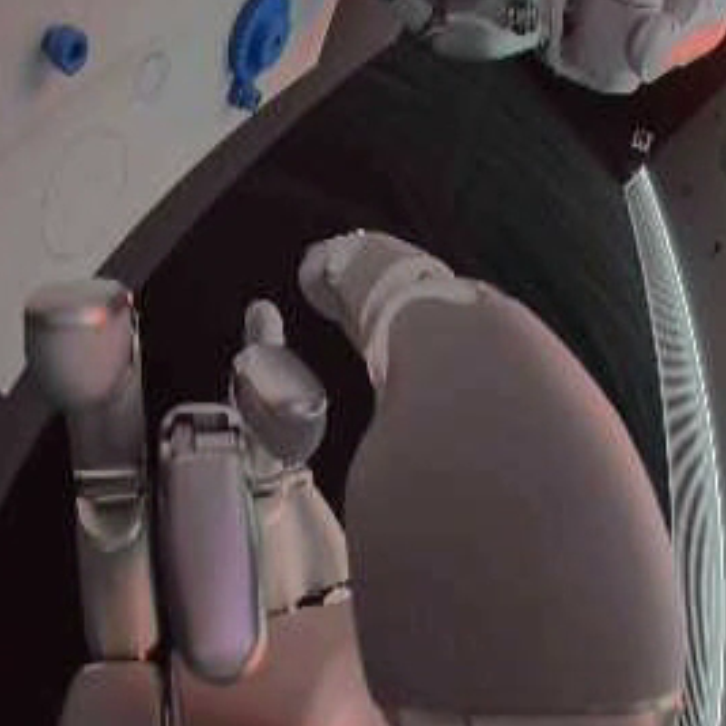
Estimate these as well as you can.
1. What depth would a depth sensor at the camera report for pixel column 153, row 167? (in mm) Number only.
212
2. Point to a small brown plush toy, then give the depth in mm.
Not in frame
